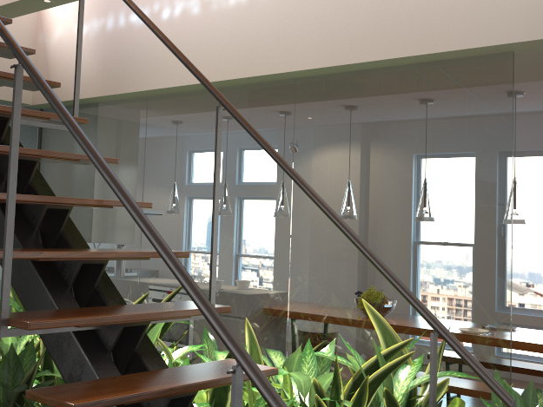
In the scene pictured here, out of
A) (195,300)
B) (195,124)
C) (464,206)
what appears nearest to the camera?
(195,300)

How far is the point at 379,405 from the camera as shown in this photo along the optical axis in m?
3.12

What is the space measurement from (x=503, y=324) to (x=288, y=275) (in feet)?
3.86

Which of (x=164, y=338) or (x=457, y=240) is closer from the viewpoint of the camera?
(x=457, y=240)

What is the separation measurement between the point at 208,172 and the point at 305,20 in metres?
1.11

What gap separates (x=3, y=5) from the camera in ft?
14.7

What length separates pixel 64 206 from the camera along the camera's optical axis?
2.50 meters

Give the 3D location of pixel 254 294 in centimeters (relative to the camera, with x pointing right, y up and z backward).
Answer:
(-9, -51, -433)

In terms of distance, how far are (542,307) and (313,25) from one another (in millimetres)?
5164

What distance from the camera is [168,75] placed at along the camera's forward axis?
4.63 metres

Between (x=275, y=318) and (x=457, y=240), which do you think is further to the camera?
(x=275, y=318)

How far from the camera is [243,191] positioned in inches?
174

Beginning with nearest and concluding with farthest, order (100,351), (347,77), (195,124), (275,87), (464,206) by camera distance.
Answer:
(100,351)
(464,206)
(347,77)
(275,87)
(195,124)

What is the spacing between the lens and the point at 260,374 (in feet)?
4.67

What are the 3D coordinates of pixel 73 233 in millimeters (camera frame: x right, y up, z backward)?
(-674, -101, -2590)

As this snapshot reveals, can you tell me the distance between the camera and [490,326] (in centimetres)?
350

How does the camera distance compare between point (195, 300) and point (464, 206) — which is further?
point (464, 206)

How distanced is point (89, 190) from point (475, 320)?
285cm

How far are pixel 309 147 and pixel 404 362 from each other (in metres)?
1.50

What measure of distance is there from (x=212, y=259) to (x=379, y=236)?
58.1 inches

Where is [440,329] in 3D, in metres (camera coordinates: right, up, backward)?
(0.44, -0.33, -2.06)

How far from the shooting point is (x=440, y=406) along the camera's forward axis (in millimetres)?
3388

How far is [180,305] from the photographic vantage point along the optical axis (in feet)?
8.05
